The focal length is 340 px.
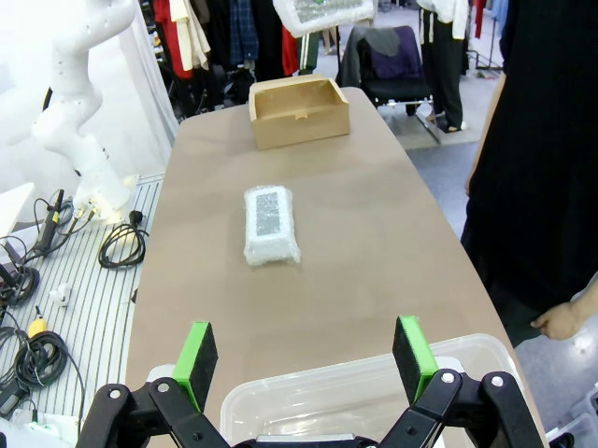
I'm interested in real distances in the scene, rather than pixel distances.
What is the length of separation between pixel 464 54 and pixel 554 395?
119.33 inches

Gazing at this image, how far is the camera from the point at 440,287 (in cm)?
50.9

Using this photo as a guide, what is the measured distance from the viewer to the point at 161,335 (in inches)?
20.13

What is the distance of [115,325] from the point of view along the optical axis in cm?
68.2

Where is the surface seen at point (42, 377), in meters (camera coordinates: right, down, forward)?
(-0.587, 0.336, 0.569)

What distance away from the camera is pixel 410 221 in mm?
616

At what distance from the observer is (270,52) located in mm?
1747

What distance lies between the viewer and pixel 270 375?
1.473 ft

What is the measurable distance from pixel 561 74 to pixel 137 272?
0.972 metres

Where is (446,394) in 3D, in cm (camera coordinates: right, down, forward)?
(4.3, 4.7, 8.5)

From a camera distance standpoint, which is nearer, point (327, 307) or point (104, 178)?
point (327, 307)

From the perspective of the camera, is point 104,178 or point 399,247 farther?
point 104,178

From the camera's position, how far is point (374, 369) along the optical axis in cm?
34.9

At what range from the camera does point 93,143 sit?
2.721 feet

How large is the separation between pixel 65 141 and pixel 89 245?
31.5 centimetres

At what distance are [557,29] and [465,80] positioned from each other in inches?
132.28

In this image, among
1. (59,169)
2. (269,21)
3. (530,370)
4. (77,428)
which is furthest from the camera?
(59,169)

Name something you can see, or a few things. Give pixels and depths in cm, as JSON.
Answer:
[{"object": "flat wrapped clock", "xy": [271, 225], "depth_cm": 57.3}]
